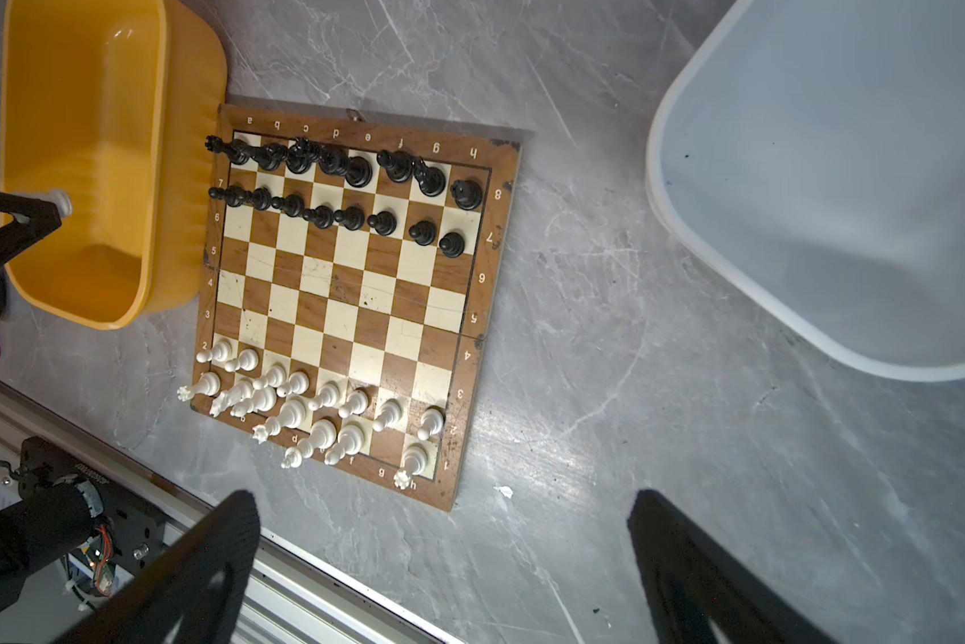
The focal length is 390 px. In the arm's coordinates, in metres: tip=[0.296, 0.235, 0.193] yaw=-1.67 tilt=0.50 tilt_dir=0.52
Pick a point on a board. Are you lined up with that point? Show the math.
Board: pixel (362, 309)
Spot straight below the gripper: (519, 352)
Error right in the picture ~ -0.110 m
Error up in the picture ~ 0.027 m
Picture right, in the arm's axes = (cos(yaw), sin(yaw)) = (cos(-1.67), sin(-1.67)) = (-0.099, -0.995)
Picture up, in the arm's axes = (-sin(yaw), cos(yaw)) = (0.995, -0.099)
Move = error right * picture right + error up * picture up = -0.110 * (-0.099, -0.995) + 0.027 * (0.995, -0.099) = (0.038, 0.107) m
New position = tip + move = (0.296, 0.235) + (0.038, 0.107) = (0.334, 0.342) m
Length of the move = sqrt(0.038**2 + 0.107**2) = 0.114 m
Lined up (within 0.02 m)? 0.114 >= 0.02, so no
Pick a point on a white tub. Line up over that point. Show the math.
White tub: pixel (827, 145)
Spot straight below the gripper: (519, 352)
Error right in the picture ~ 0.162 m
Error up in the picture ~ 0.115 m
Picture right, in the arm's axes = (cos(yaw), sin(yaw)) = (cos(-1.67), sin(-1.67)) = (-0.099, -0.995)
Picture up, in the arm's axes = (-sin(yaw), cos(yaw)) = (0.995, -0.099)
Move = error right * picture right + error up * picture up = 0.162 * (-0.099, -0.995) + 0.115 * (0.995, -0.099) = (0.098, -0.173) m
New position = tip + move = (0.296, 0.235) + (0.098, -0.173) = (0.394, 0.062) m
Length of the move = sqrt(0.098**2 + (-0.173)**2) = 0.199 m
Lined up to begin with (within 0.02 m)? 0.199 >= 0.02, so no
